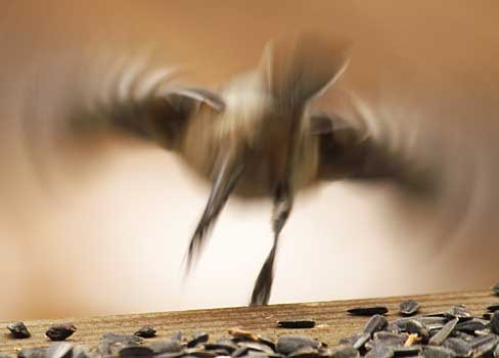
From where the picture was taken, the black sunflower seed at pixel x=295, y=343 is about 13.8 inches away.
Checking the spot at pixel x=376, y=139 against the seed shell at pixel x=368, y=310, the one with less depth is the seed shell at pixel x=368, y=310.
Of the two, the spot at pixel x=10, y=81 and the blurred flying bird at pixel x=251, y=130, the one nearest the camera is the blurred flying bird at pixel x=251, y=130.
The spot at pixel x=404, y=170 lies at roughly 17.7 inches from the camera.
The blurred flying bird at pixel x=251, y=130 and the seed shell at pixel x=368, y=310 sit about 3.1 inches from each other.
